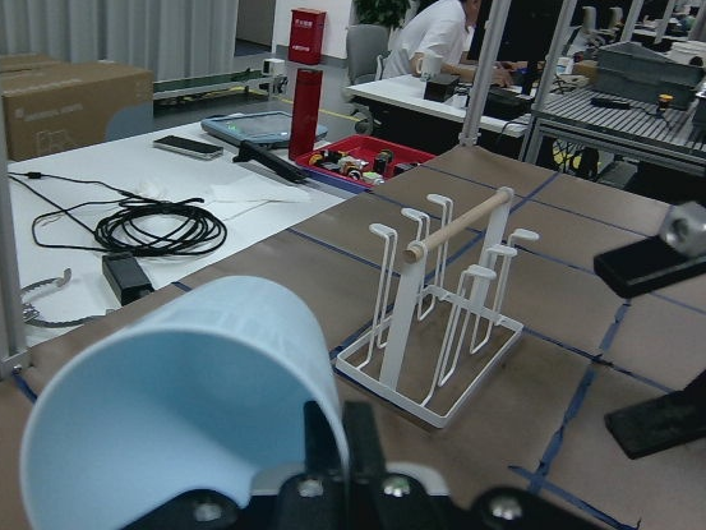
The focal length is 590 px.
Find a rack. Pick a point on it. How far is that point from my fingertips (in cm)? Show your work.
Where the fingertips would meet: at (346, 438), depth ≈ 16.0 cm
Rack: at (406, 335), depth ≈ 57.9 cm
Forward = object depth - fingertip depth = 57.9 - 16.0 = 41.9 cm
Right of the fingertips ≈ 9.1 cm
Down from the fingertips ≈ 4.9 cm
Distance = √(forward² + right² + down²) = √(41.9² + 9.1² + 4.9²) = 43.2 cm
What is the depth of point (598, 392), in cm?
65.9
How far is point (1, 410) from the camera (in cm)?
54.2
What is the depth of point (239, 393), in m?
0.222
